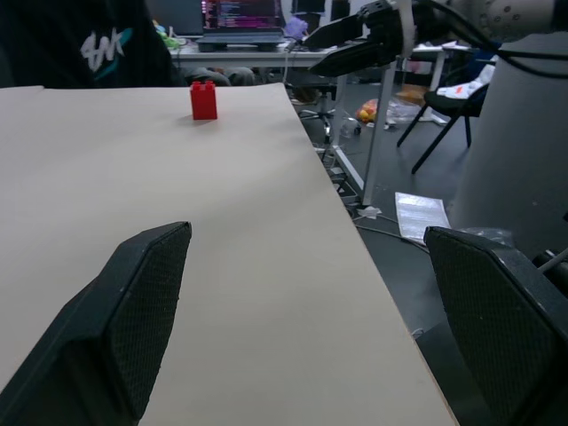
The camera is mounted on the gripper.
- I want to know how far the point at (491, 274) is from the camera. I need it in cm. Format: JSON
- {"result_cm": 7.3}
- delta depth the point at (391, 376) vs the point at (182, 236), in cm? Format: JSON
- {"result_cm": 5.6}
- In this picture, how far from the camera is the point at (132, 13), in cm? Format: JSON
- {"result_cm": 83.6}
- Please report the distance between the lens and the point at (129, 57). I need it in cm. Format: JSON
- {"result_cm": 87.7}
- For my depth test, please say which of the point at (458, 259) and the point at (535, 407) is the farther object. Format: JSON
- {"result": "point at (458, 259)"}
- Kindly provide the distance between the point at (129, 57) and the point at (491, 274). I need it in cm. Format: JSON
- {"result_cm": 100.2}
